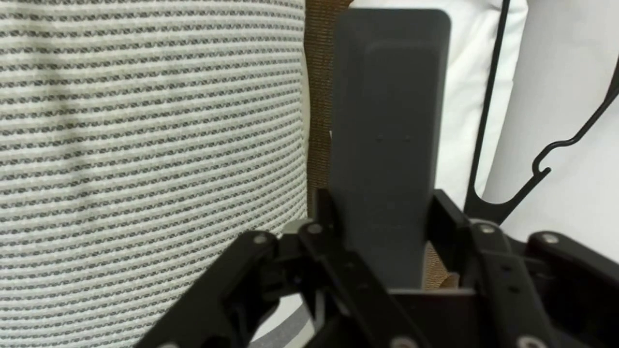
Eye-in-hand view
Question: From this vantage point, how far off is the point at [389, 121] (metres)? No need to be exact. Tell me briefly.
Answer: Looks like 0.14 m.

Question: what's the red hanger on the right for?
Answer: the hanger is black, not red

Question: Does pixel [334, 316] lie farther from the camera than pixel [157, 238]? (Y/N)
Answer: N

Question: Calculate the distance from the point at [389, 121] to pixel [537, 280]. [metres] No need to be exact. Tell me briefly.
Answer: Close to 0.07 m.

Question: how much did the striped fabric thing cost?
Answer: can't tell that from the photo

Question: how much further back is pixel [604, 225] compared to pixel [537, 280]
[metres] No need to be exact. Tell me briefly.
Answer: 0.36 m behind.

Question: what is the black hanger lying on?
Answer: the black hanger is lying on something white.

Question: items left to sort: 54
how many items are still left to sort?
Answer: there are 54 items left to sort.

